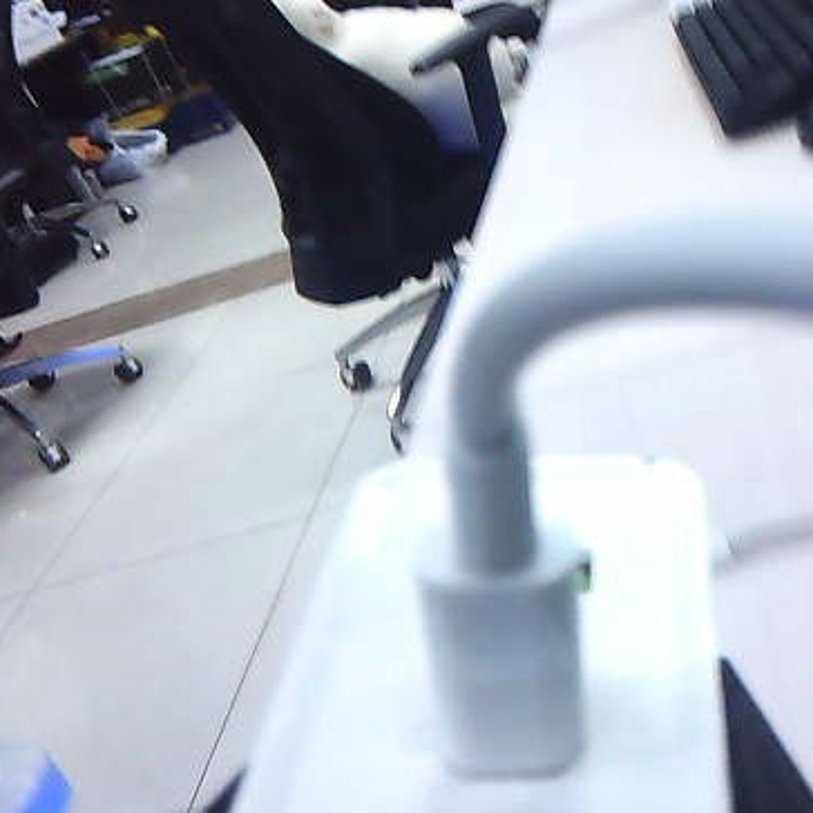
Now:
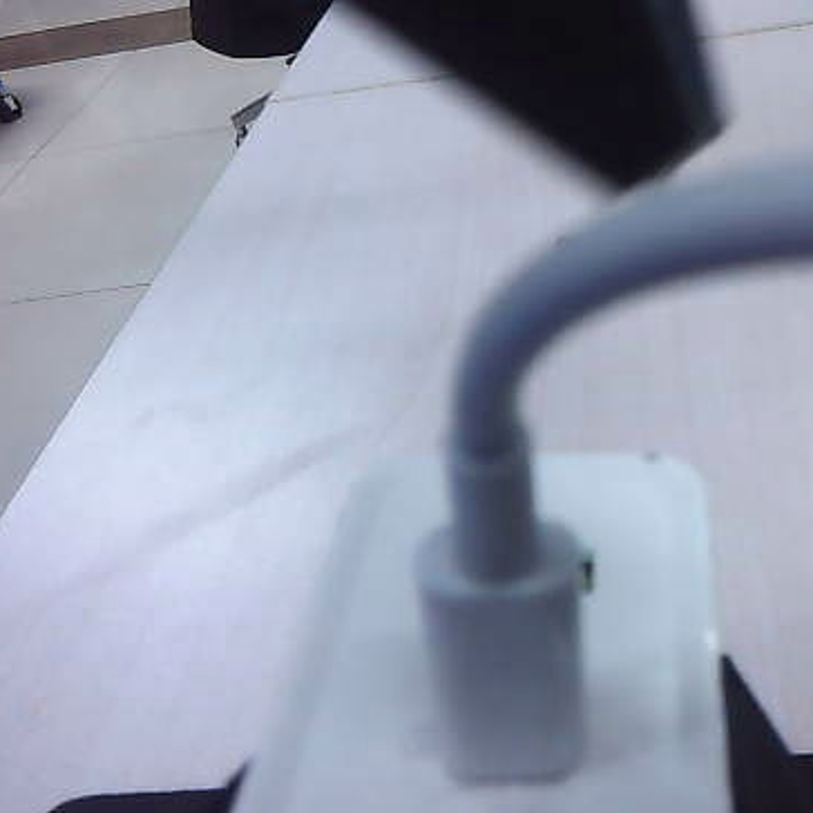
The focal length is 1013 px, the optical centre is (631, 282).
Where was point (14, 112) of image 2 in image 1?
[136, 373]
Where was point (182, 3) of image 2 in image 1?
[276, 249]
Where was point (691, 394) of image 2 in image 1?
[791, 701]
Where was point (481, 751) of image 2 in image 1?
moved
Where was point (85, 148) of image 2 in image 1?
[204, 398]
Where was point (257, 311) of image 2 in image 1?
hidden
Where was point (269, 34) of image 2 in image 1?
[364, 281]
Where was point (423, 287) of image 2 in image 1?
hidden
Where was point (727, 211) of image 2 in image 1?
moved
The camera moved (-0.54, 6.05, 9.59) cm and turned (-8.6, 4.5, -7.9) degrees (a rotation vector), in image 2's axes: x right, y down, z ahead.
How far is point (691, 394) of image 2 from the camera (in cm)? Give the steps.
Match in image 1: (791, 701)
Lens distortion: small
With the camera's turn undone = (791, 701) rotated by (8.6, -4.5, 7.9) degrees = (659, 542)
Parallax in y = 542 − 394 = 148 px
Pixels from centre = 542 − 282 = 260 px
Depth = (focal length × move down − pixels from centre × move ahead) ÷ parallax = (1013 × 6.05 − 260 × 9.59) ÷ 148 = (6128.65 − 2493.4) ÷ 148 = 3635.25 ÷ 148 = 24.6 cm
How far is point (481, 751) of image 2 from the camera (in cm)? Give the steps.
Match in image 1: it moved, so can't triangulate
Estimated depth ≈ 7.2 cm
